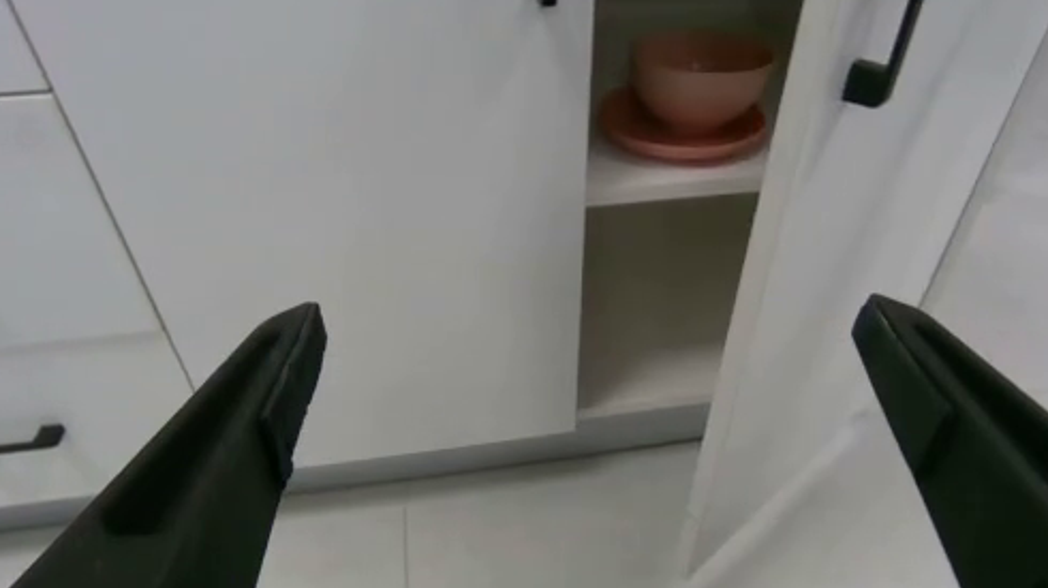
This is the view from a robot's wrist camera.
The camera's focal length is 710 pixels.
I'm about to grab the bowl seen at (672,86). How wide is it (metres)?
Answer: roughly 0.123m
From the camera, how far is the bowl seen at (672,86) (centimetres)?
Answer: Roughly 65.4cm from the viewpoint.
